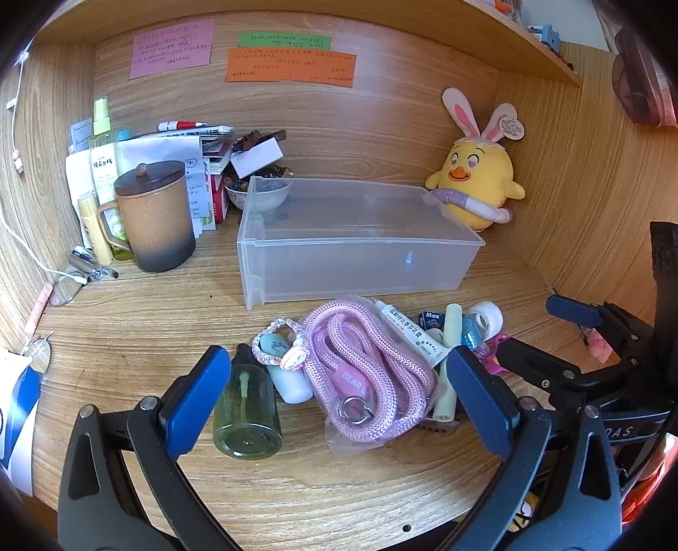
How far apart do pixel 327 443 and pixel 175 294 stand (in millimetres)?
216

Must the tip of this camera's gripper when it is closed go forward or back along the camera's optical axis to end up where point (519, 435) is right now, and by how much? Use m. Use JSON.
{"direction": "back", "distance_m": 0.081}

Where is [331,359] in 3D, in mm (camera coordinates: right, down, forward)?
(-5, 62, 180)

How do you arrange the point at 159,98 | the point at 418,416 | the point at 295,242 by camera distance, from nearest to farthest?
the point at 418,416 < the point at 295,242 < the point at 159,98

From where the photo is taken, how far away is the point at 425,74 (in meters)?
0.359

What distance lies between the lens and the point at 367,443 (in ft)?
0.423

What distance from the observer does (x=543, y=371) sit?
9.6 centimetres

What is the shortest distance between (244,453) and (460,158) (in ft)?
1.643

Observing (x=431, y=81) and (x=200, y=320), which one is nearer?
(x=200, y=320)

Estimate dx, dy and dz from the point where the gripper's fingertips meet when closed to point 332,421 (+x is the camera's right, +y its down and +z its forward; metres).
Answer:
(-0.003, 0.055, 0.009)

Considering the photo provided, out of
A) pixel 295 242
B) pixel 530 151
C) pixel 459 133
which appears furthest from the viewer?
pixel 459 133

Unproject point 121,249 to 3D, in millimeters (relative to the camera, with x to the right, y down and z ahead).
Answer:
(-273, -31, 241)

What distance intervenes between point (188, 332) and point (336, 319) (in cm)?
13.9

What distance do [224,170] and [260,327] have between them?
253mm

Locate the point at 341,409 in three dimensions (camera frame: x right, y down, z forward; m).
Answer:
(0.002, 0.083, 0.144)

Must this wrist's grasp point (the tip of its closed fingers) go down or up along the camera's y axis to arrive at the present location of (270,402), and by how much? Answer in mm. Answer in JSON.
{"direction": "down", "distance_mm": 44}

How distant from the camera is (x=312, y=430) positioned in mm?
160

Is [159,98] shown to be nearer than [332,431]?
No

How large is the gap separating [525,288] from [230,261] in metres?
0.430

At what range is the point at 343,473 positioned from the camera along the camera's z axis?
0.449ft

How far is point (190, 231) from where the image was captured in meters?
0.278

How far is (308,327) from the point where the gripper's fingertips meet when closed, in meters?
0.073

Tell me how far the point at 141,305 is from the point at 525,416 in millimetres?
314

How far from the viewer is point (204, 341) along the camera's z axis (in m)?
0.204

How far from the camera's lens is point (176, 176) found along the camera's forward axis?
21.9 cm

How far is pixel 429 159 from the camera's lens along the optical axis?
1.577ft
